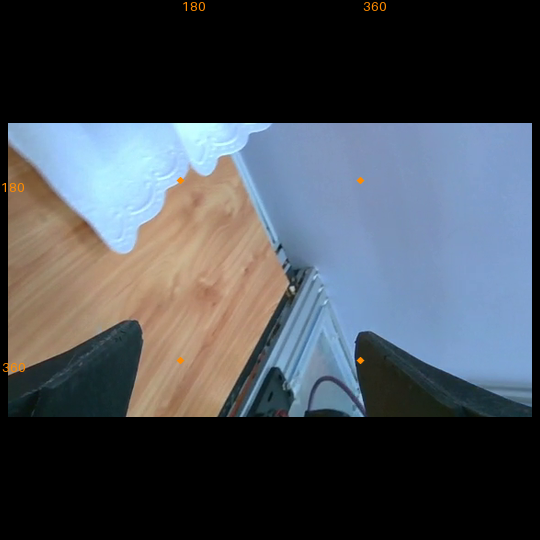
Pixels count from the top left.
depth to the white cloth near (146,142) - 38.6 centimetres
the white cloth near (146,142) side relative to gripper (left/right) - left
